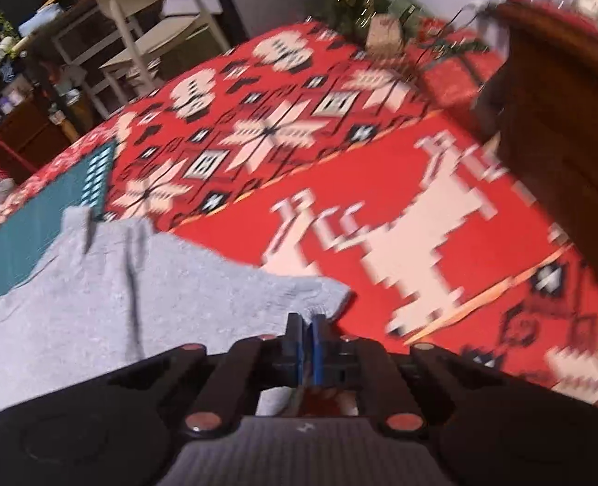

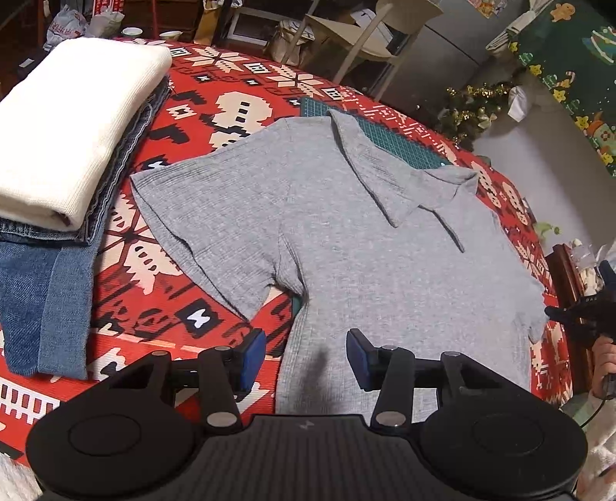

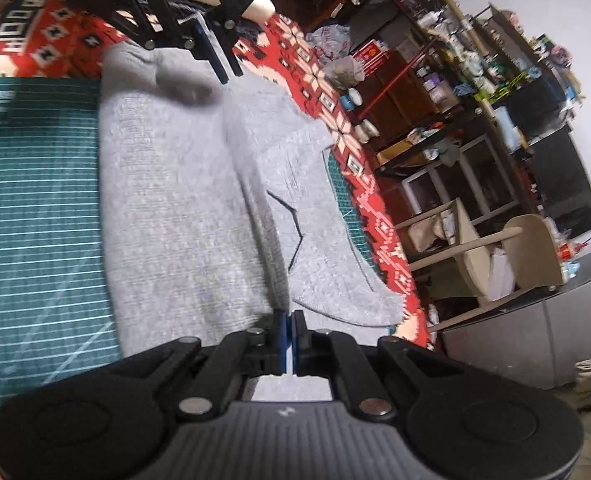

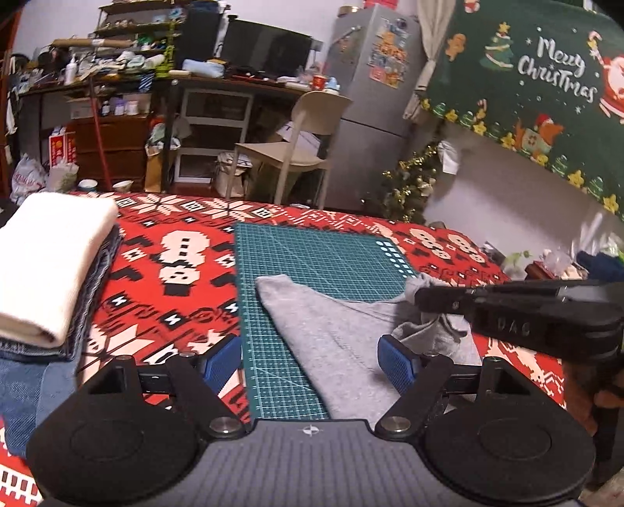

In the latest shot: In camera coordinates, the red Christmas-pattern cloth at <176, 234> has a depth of 389 mm.
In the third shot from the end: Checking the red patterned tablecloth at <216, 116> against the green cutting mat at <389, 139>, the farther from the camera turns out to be the green cutting mat.
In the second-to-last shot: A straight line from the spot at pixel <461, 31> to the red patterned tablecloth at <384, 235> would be 1887 mm long.
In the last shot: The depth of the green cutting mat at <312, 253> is 440 mm.
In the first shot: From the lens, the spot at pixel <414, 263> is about 184 mm away.
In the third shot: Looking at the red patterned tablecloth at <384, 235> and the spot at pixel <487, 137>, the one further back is the spot at pixel <487, 137>.
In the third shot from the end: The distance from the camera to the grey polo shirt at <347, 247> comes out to 260 mm.
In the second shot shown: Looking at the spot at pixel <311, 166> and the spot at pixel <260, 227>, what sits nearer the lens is the spot at pixel <260, 227>.
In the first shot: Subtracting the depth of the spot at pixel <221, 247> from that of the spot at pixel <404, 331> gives -68 mm.
